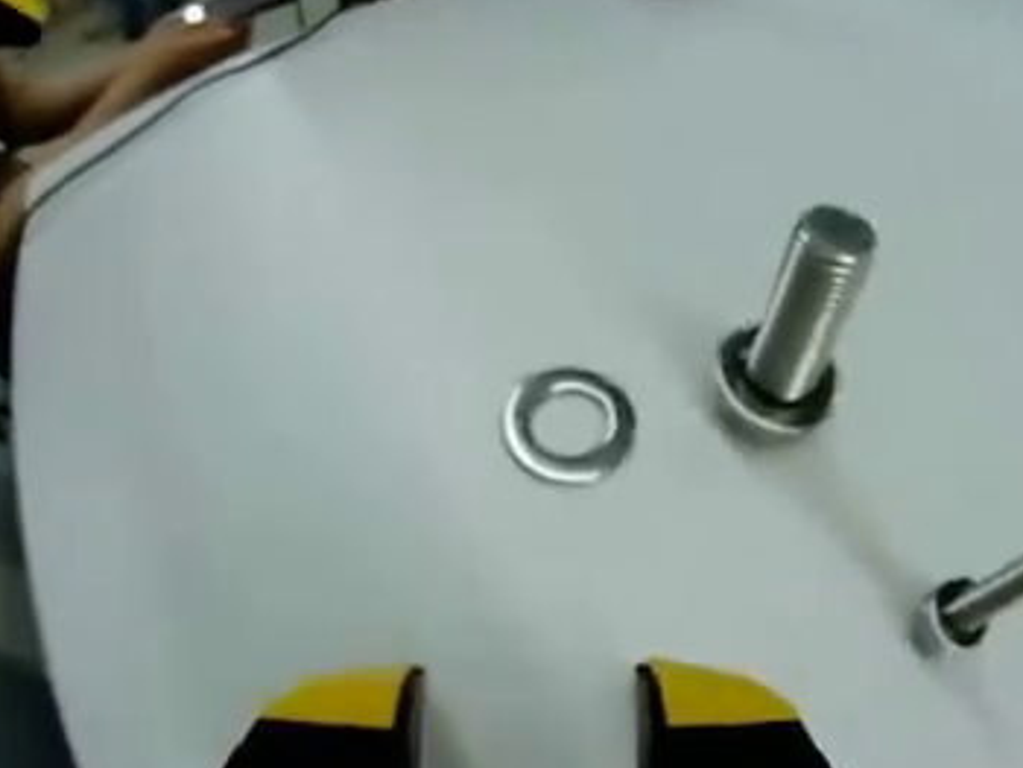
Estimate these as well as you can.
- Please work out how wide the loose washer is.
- 4 centimetres
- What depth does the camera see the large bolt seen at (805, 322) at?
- 13 centimetres
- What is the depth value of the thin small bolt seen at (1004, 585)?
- 10 centimetres
